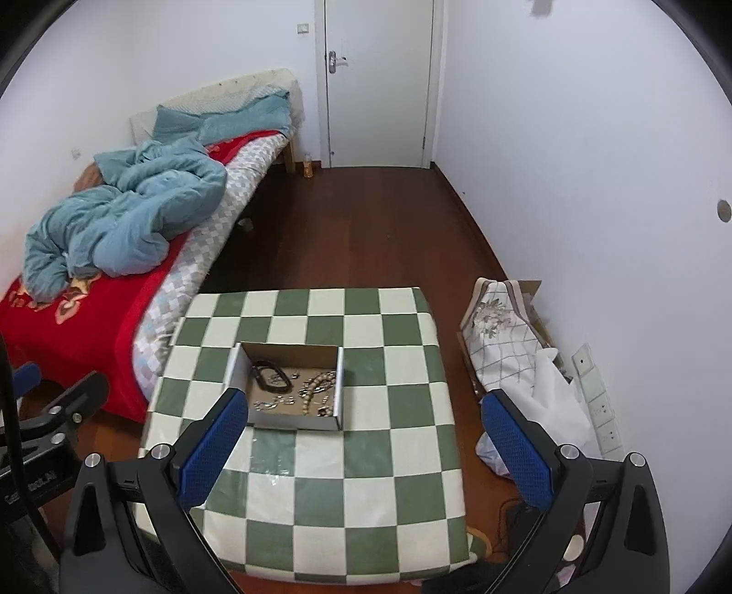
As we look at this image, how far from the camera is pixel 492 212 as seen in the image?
1290 millimetres

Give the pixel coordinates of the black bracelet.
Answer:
(271, 376)

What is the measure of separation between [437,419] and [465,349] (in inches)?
19.73

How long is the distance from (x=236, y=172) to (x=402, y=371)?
1152mm

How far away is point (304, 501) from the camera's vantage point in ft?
1.14

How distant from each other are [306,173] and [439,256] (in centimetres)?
137.1

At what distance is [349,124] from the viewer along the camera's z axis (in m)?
1.91

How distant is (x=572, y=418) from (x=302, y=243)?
1.45m

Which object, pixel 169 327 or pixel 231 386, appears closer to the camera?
pixel 231 386

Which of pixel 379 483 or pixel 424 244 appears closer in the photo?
pixel 379 483

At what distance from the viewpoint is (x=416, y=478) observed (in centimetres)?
37.4

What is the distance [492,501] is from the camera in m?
0.66

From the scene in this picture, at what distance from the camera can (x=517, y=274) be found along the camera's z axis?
1.11m

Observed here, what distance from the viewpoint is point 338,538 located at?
1.014ft

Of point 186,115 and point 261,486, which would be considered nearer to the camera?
point 261,486

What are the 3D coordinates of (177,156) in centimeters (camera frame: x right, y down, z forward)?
(-75.6, -62.5, 83.1)

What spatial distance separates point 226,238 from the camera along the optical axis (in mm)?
875

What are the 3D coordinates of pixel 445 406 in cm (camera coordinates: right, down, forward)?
(14.0, 16.6, 45.4)
